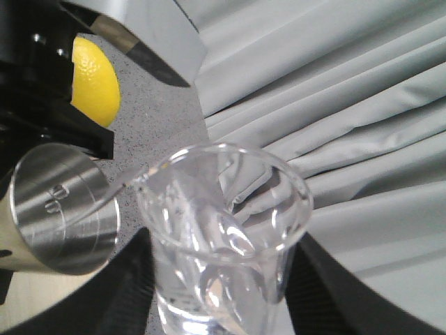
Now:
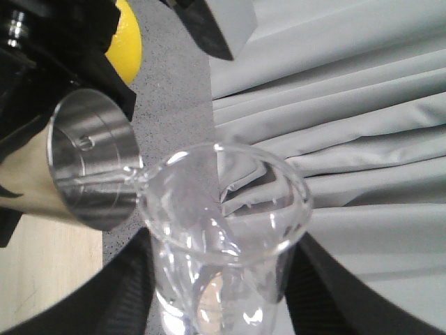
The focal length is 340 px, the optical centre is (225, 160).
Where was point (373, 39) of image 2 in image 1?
[349, 31]
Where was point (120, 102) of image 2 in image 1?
[98, 143]
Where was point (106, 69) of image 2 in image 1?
[73, 117]
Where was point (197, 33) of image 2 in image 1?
[147, 70]
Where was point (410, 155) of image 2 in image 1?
[406, 137]
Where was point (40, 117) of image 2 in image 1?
[1, 180]
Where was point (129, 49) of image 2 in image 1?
[105, 89]
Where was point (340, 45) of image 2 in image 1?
[318, 42]
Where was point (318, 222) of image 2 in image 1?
[326, 220]
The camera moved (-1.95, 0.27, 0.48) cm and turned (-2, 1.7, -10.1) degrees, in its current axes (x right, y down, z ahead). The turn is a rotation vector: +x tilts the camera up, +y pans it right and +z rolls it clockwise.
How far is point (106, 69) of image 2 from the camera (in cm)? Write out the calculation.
In image 1: (73, 117)
Lens distortion: small
Without the rotation = (73, 117) rotated by (2, -1.7, 10.1) degrees = (71, 77)
Disparity in x = 71 - 106 = -35 px
Pixels from centre = 71 - 225 = -154 px
Depth = (focal length * move right - pixels from centre * move ahead) / disparity = (340 * (-1.95) - (-154) * 0.48) / (-35) = (-663 - (-73.92)) / (-35) = -589.08 / (-35) = 16.8 cm
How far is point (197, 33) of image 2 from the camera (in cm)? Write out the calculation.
In image 1: (147, 70)
Lens distortion: small
Without the rotation = (147, 70) rotated by (2, -1.7, 10.1) degrees = (154, 43)
Disparity in x = 154 - 197 = -43 px
Pixels from centre = 154 - 225 = -71 px
Depth = (focal length * move right - pixels from centre * move ahead) / disparity = (340 * (-1.95) - (-71) * 0.48) / (-43) = (-663 - (-34.08)) / (-43) = -628.92 / (-43) = 14.6 cm
